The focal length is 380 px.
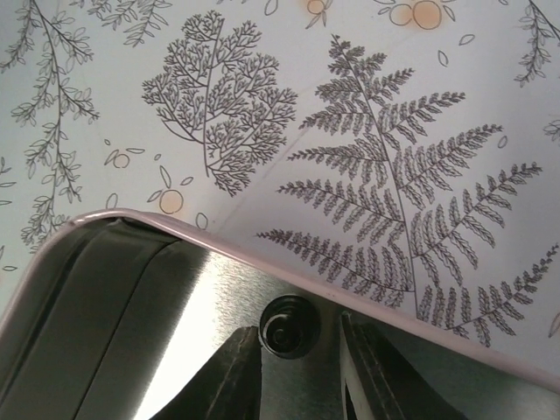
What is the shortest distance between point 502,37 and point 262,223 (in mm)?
116

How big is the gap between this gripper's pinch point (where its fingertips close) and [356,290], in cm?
3.9

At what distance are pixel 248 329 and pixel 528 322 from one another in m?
0.097

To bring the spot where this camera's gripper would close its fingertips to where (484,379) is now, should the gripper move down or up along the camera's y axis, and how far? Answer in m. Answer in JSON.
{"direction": "down", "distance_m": 0.018}

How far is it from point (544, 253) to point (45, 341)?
15.2 centimetres

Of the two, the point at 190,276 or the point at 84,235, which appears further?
the point at 190,276

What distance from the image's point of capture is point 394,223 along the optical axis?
0.131m

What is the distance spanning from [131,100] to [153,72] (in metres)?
0.014

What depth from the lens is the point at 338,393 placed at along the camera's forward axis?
119 mm

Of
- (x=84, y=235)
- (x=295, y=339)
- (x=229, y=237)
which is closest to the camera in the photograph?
(x=84, y=235)

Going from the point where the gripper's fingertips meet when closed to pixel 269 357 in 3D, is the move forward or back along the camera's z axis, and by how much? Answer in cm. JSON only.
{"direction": "forward", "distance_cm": 2.8}

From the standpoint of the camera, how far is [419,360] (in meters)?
0.115

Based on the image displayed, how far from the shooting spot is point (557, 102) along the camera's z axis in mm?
132

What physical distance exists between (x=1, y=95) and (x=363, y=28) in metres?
0.147

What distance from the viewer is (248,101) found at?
145 mm

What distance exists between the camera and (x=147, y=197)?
14.2cm

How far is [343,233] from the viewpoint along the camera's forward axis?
0.132 m

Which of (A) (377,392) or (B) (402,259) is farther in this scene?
(B) (402,259)

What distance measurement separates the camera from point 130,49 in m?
0.154

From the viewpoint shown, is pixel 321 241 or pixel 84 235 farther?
pixel 321 241

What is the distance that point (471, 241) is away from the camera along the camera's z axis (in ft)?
0.416

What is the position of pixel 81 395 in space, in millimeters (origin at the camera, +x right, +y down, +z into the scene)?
(-64, 60, 124)

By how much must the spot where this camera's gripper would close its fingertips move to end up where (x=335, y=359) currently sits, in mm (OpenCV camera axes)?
(11, 14, 26)

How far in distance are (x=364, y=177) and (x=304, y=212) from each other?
0.082 ft

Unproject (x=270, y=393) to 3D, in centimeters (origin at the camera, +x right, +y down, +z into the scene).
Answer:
(-0.3, 6.0, 12.2)

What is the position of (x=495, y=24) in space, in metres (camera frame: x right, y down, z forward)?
(0.084, -0.072, 0.140)

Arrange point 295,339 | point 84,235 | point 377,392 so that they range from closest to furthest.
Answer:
point 377,392 → point 84,235 → point 295,339
